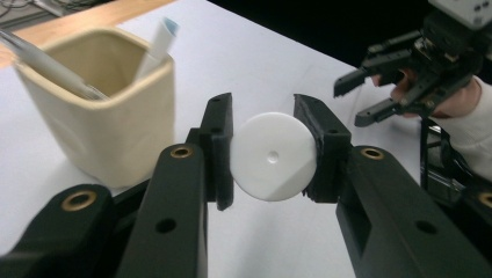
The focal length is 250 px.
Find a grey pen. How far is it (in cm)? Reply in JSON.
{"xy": [31, 55], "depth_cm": 15.8}
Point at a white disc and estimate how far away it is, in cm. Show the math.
Pixel: (272, 143)
Opposite edges: (273, 112), (273, 200)
Size in pixels = 200 − 112 = 88 px
Real size ≈ 3.1 cm
Distance from the camera = focal length × real size / size in pixels = 250 × 3.1 / 88 = 8.8 cm
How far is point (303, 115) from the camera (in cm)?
10.7
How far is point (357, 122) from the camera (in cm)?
26.2
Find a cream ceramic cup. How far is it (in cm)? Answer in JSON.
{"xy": [113, 133], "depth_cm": 16.8}
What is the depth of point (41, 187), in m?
0.22
